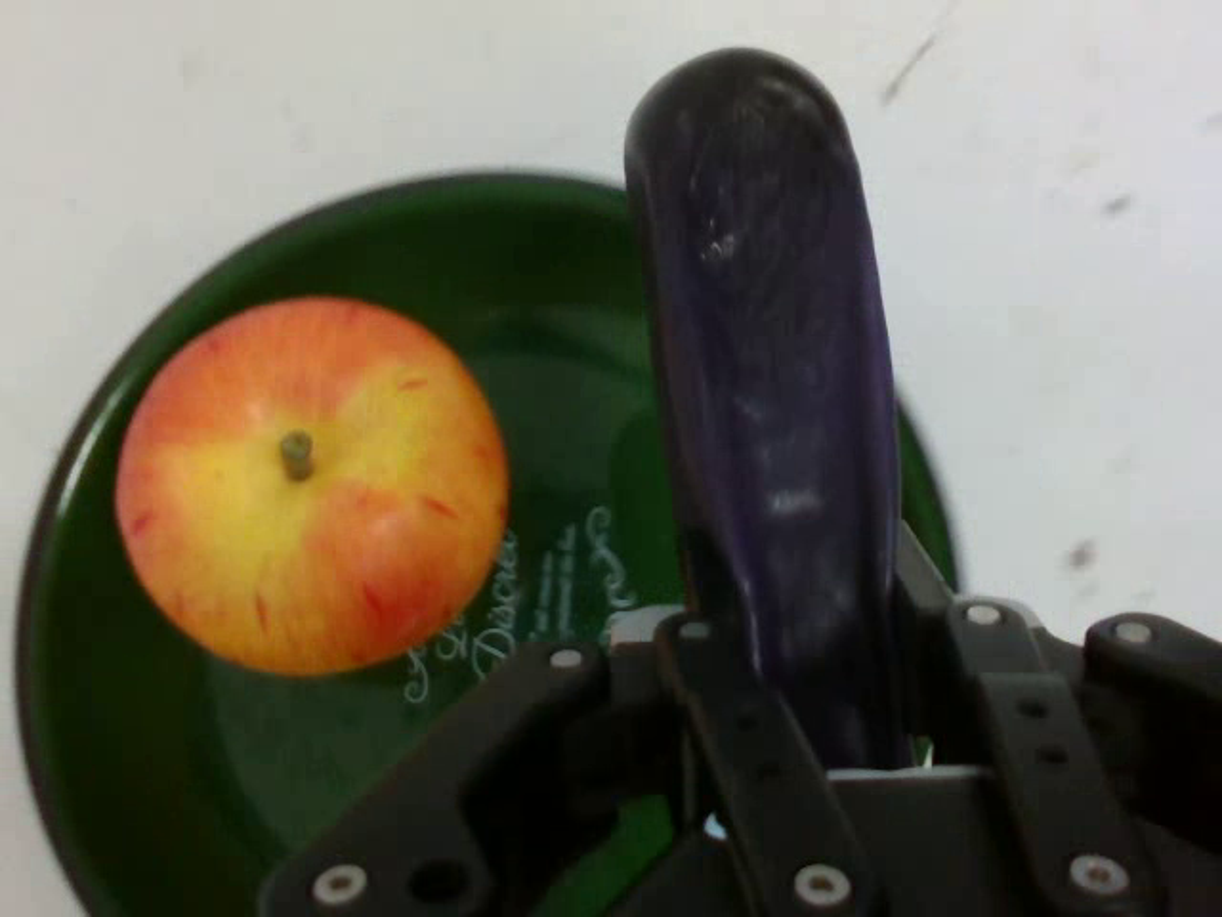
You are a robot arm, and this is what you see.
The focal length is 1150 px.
grip width for the red-yellow apple near (312, 486): 81 millimeters
